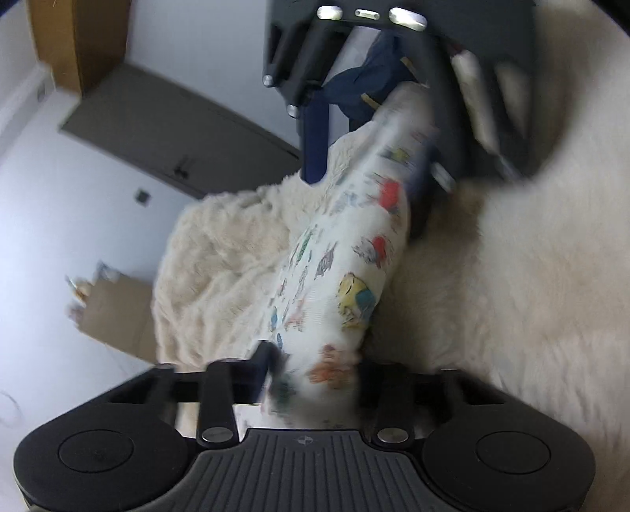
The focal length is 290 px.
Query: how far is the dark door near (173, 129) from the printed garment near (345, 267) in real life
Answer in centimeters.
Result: roughly 221.5 cm
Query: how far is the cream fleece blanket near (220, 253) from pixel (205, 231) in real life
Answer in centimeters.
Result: roughly 7.8 cm
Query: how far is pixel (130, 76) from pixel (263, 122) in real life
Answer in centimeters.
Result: roughly 120.7 cm
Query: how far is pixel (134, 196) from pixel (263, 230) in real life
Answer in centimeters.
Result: roughly 161.2 cm
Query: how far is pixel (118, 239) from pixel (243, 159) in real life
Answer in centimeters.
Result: roughly 105.7 cm
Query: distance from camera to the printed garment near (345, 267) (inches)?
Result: roughly 5.0 in
